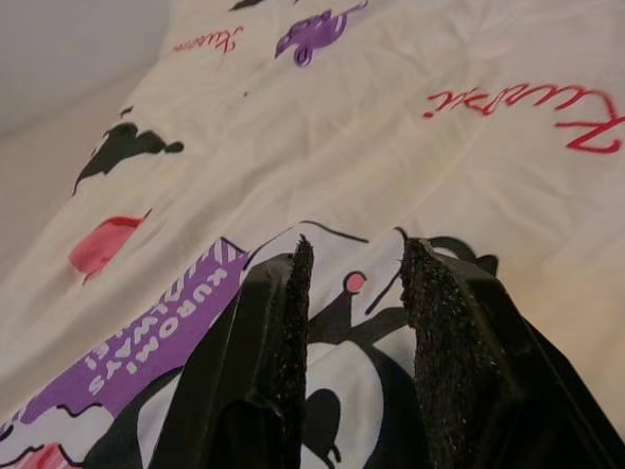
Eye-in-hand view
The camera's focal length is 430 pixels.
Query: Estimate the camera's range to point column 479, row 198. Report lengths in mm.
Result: 206
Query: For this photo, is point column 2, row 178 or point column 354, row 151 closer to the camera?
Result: point column 354, row 151
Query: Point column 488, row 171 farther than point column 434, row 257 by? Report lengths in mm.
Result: 125
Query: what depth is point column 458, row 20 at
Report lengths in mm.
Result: 347
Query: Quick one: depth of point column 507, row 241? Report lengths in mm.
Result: 184
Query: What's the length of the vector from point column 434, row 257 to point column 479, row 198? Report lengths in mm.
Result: 127
